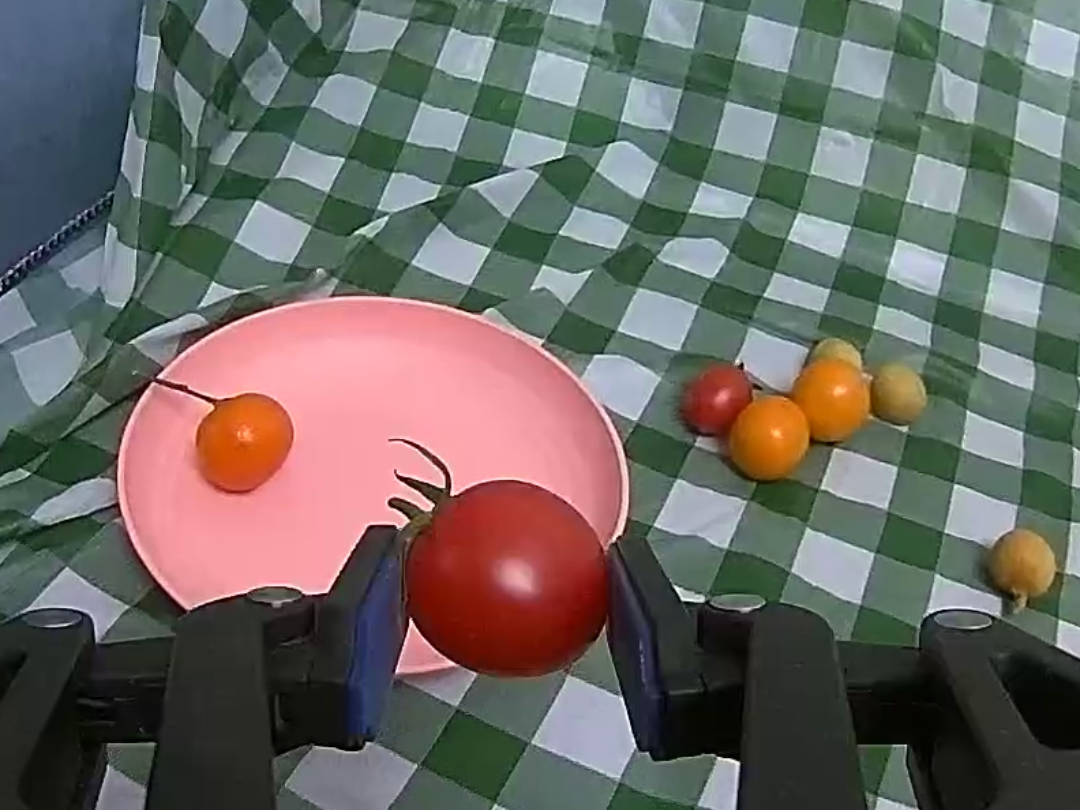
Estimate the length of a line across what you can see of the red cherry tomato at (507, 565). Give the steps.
Actual span ≈ 2.7 cm
Opposite edges: (507, 480), (507, 675)
Span in pixels = 675 - 480 = 195 px
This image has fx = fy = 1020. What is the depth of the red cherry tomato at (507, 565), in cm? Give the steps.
Depth = focal length × actual span / span in pixels = 1020 × 2.7 / 195 = 14.1 cm
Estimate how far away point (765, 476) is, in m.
0.433
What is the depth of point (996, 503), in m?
0.430
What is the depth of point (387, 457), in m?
0.419
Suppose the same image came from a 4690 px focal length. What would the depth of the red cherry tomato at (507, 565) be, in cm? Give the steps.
Depth = focal length × actual span / span in pixels = 4690 × 2.7 / 195 = 64.9 cm
